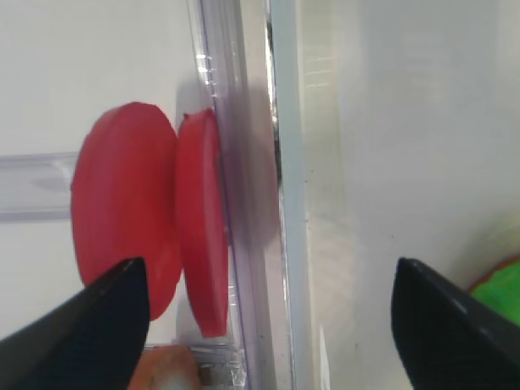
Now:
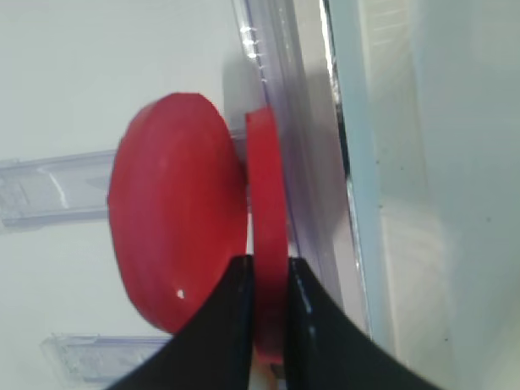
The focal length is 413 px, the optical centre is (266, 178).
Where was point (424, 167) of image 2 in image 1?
[343, 188]
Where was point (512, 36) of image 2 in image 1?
[414, 87]
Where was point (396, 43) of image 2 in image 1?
[326, 83]
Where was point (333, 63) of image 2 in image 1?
[274, 92]
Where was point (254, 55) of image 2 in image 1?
[208, 82]
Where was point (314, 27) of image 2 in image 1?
[260, 62]
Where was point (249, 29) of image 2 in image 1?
[205, 57]
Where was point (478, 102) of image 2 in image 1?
[387, 137]
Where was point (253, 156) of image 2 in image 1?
moved
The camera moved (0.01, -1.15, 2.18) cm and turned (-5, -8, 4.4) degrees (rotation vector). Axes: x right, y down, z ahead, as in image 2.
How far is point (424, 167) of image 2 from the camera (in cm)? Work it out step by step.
Same point in image 1: (343, 188)
Lens distortion: small
Without the rotation = (343, 188) rotated by (5, 8, -4.4) degrees = (404, 143)
Parallax in y = 143 - 167 = -24 px
Pixels from centre = 143 - 178 = -35 px
Depth = (focal length × move down - pixels from centre × move ahead) / parallax = (413 × (-1.15) - (-35) × 2.18) / (-24) = (-474.95 - (-76.3)) / (-24) = -398.65 / (-24) = 16.6 cm
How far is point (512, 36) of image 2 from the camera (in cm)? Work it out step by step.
Same point in image 1: (414, 87)
Lens distortion: small
Without the rotation = (414, 87) rotated by (5, 8, -4.4) degrees = (478, 27)
Parallax in x = 478 - 512 = -34 px
Pixels from centre = 478 - 266 = 212 px
Depth = (focal length × move right - pixels from centre × move ahead) / parallax = (413 × 0.01 - 212 × 2.18) / (-34) = (4.13 - 462.16) / (-34) = -458.03 / (-34) = 13.5 cm
